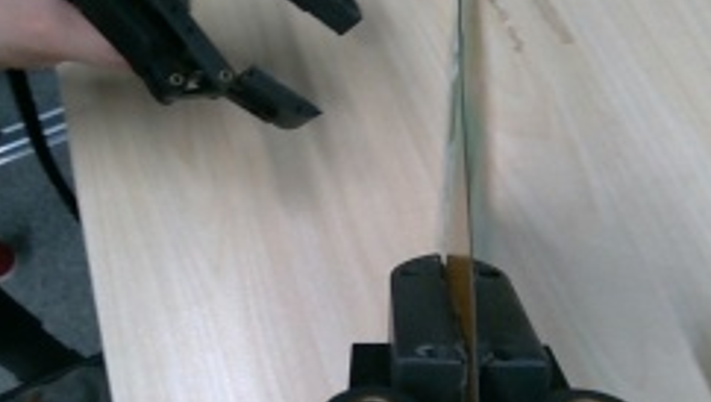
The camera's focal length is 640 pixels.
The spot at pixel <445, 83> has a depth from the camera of 14.1 inches.
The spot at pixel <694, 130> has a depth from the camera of 12.5 inches.
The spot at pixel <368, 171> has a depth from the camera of 13.5 inches.
